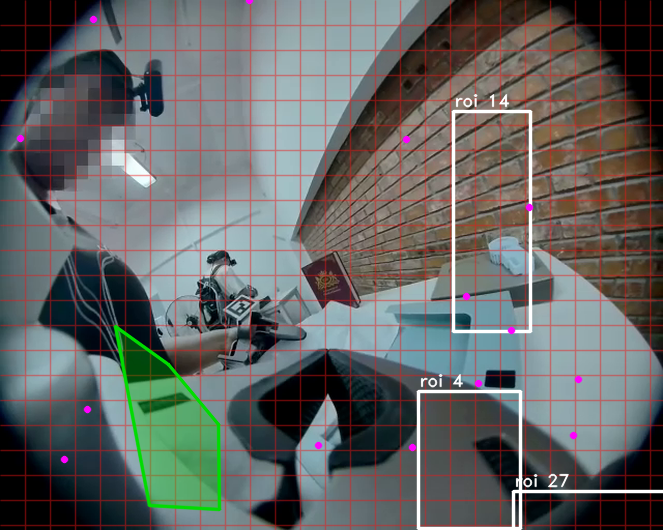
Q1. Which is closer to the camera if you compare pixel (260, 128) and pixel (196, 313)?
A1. pixel (260, 128)

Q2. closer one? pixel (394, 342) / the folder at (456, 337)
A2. folder at (456, 337)

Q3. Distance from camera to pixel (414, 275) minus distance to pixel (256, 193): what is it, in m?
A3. -1.58

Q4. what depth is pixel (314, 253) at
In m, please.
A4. 2.15

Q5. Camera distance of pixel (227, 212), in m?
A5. 2.18

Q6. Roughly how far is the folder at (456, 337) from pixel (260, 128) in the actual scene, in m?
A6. 2.02

